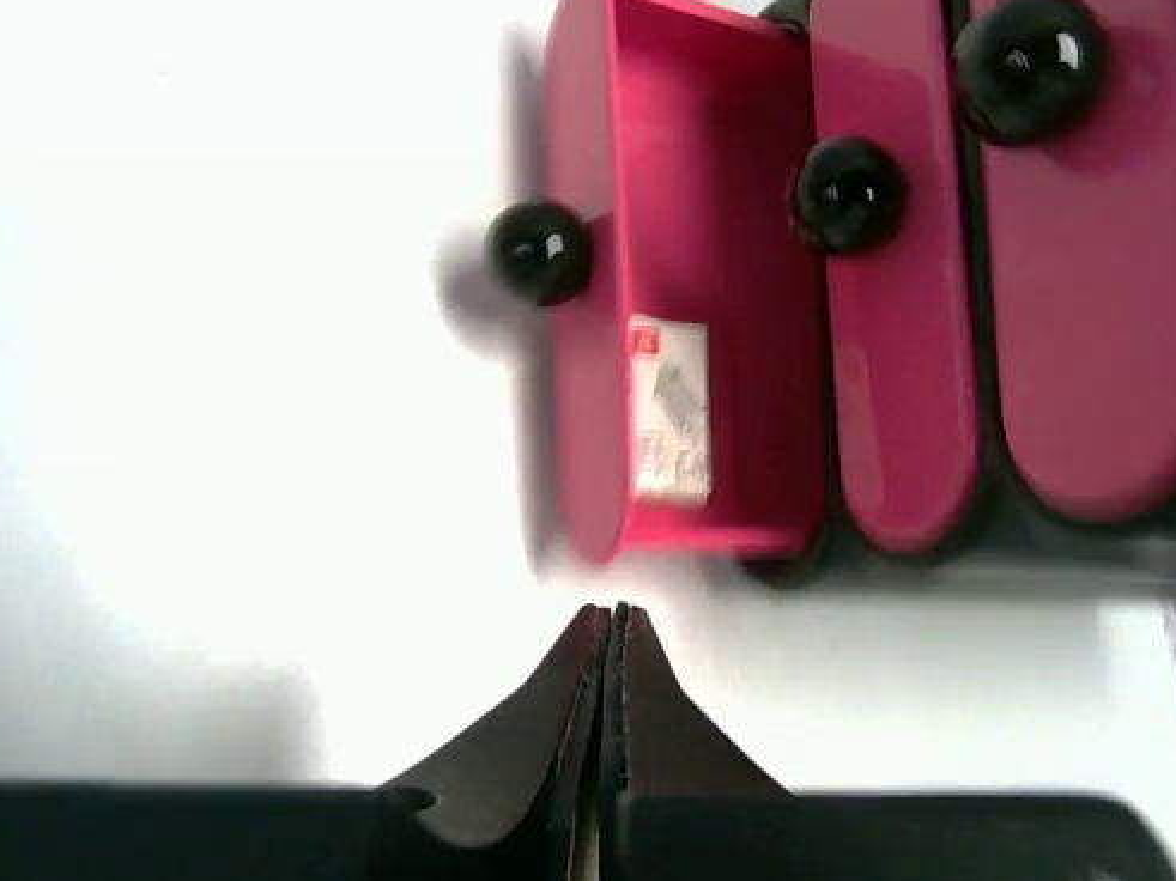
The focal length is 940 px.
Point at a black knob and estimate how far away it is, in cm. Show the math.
Position in the image: (1031, 58)
Endpoints: (956, 68), (1105, 68)
Size in the image = 1105 - 956 = 149 px
Actual size ≈ 2.8 cm
Distance = focal length * actual size / size in the image = 940 * 2.8 / 149 = 17.7 cm
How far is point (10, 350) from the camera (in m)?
0.232
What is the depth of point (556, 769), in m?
0.084
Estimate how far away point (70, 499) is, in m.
0.234
